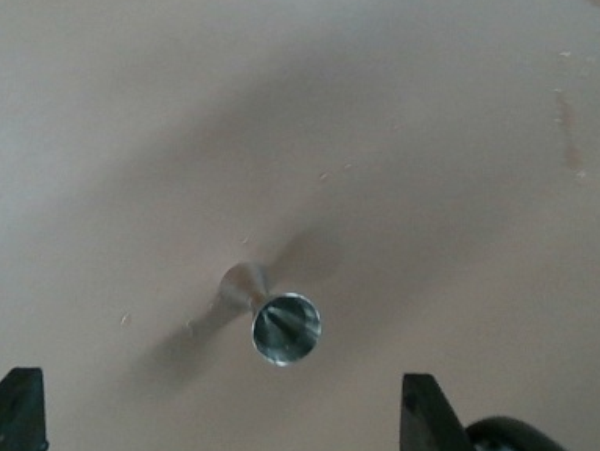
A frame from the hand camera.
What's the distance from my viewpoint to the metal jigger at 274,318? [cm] ~41.3 centimetres
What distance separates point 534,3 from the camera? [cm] ~57.6 centimetres
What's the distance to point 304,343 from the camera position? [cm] ~41.7 centimetres
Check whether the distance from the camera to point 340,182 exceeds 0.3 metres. yes
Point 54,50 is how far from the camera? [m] ~0.438 metres
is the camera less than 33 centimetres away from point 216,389 no
